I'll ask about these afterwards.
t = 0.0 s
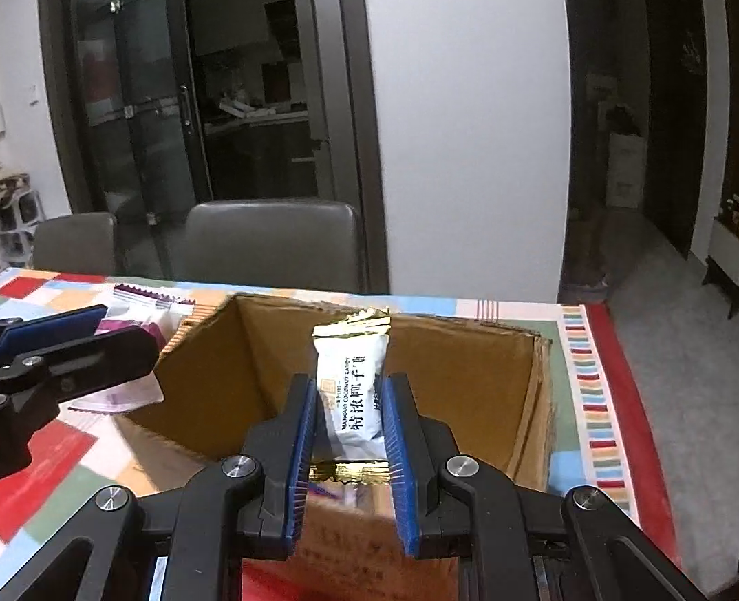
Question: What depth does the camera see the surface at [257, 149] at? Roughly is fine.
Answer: The surface at [257, 149] sits 340 cm from the camera.

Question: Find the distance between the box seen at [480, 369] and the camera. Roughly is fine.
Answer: Seen from the camera, the box seen at [480, 369] lies at a depth of 28 cm.

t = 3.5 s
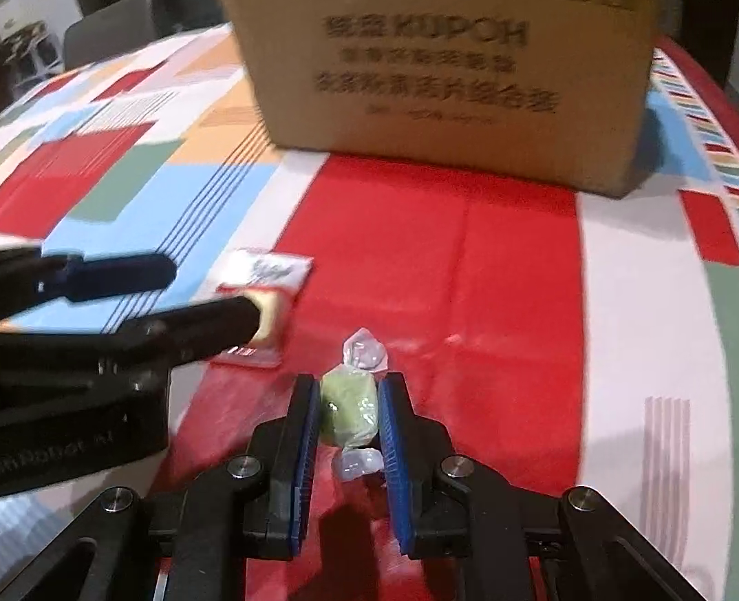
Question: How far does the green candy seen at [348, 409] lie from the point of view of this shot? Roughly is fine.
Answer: In this image, the depth of the green candy seen at [348, 409] is roughly 13 cm.

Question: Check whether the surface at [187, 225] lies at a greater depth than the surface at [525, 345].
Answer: yep

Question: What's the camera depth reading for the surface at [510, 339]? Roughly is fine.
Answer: Seen from the camera, the surface at [510, 339] lies at a depth of 17 cm.

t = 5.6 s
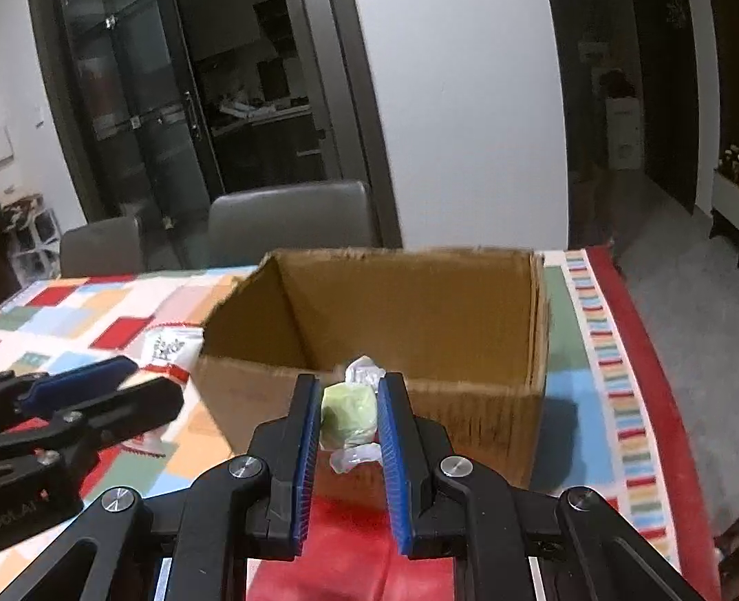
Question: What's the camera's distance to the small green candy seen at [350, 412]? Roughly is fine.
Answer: The small green candy seen at [350, 412] appears at a camera distance of 13 cm.

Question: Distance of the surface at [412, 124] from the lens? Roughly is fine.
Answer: The surface at [412, 124] appears at a camera distance of 127 cm.

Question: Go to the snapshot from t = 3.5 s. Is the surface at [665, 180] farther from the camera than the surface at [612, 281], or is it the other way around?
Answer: Measured from the camera, the farther of the surface at [665, 180] and the surface at [612, 281] is the surface at [665, 180].

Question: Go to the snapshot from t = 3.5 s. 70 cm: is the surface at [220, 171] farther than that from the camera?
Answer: nope

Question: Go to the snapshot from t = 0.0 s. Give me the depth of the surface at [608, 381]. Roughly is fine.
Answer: The distance from the camera to the surface at [608, 381] is 41 cm.

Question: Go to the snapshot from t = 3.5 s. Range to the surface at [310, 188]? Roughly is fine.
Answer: The distance between the camera and the surface at [310, 188] comes out to 25 cm.

